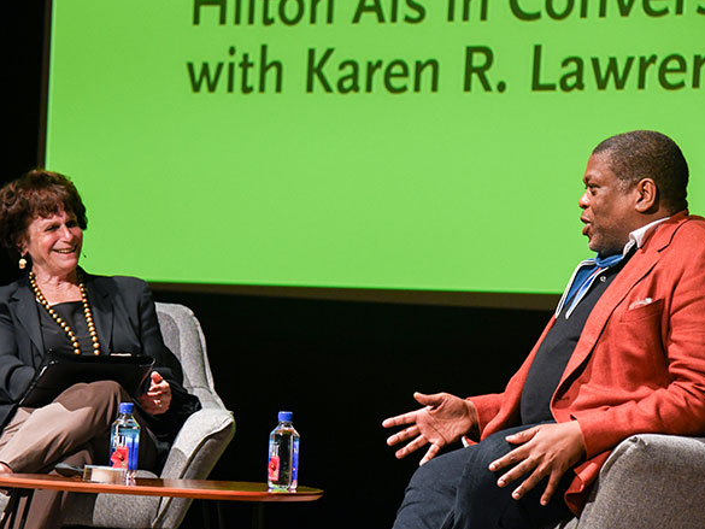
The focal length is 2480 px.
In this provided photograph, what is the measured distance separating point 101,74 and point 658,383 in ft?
14.0

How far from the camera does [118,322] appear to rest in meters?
6.89

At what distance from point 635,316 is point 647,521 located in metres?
0.44

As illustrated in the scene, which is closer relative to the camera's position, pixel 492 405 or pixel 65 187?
pixel 492 405

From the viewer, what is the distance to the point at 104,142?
8762 millimetres

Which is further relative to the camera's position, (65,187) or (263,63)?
(263,63)

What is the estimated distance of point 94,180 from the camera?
8760mm

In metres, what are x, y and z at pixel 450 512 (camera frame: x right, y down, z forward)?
(0.18, 0.47, 4.69)

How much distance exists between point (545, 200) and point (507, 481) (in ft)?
10.5

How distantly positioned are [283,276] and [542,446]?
3.76 m

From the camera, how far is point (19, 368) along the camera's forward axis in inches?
255

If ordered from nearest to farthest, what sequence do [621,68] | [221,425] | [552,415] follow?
[552,415] → [221,425] → [621,68]

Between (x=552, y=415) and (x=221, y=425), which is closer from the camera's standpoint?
(x=552, y=415)

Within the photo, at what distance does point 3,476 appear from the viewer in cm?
524

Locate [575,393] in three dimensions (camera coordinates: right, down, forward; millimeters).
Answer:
(447, 259, 4981)

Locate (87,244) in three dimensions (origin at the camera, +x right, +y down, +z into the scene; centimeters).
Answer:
(-93, -7, 873)

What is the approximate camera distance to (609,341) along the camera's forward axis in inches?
192

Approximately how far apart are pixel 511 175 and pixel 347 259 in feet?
2.23

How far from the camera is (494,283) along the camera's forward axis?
25.4ft

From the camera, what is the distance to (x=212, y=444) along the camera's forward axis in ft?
20.2

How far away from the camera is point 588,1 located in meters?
7.50

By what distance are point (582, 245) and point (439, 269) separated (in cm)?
55

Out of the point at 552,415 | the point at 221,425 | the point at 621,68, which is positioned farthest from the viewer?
the point at 621,68
